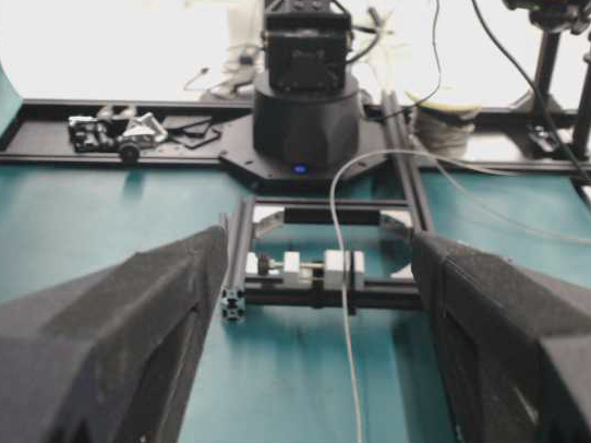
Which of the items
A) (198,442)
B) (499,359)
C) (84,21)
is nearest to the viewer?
(499,359)

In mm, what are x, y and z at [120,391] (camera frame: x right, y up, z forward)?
(-28, -27, 109)

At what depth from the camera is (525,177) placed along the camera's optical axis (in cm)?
81.2

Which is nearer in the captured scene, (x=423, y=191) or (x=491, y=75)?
(x=423, y=191)

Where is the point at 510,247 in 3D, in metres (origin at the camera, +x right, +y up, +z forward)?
(0.213, -0.025, 0.684)

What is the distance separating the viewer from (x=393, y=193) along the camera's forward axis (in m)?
0.771

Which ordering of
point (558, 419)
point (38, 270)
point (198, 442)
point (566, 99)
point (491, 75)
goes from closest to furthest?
point (558, 419), point (198, 442), point (38, 270), point (566, 99), point (491, 75)

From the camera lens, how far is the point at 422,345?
0.559 m

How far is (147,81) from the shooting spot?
166.8cm

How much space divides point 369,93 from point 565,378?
91.6 centimetres

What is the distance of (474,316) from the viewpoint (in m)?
0.118

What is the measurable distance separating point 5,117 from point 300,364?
0.548 meters

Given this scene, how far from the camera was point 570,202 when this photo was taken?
0.763m

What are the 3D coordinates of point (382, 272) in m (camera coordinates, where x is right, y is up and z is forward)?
(0.080, -0.047, 0.644)

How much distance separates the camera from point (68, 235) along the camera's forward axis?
693 millimetres

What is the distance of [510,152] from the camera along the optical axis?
860mm

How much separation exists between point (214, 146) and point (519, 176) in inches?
14.54

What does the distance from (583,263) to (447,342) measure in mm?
577

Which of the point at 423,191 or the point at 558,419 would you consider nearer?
the point at 558,419

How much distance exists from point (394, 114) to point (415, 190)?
0.171 m

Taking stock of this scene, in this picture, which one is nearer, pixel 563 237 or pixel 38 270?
pixel 38 270

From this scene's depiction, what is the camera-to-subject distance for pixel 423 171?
0.819 metres

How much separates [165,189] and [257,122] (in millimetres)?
128
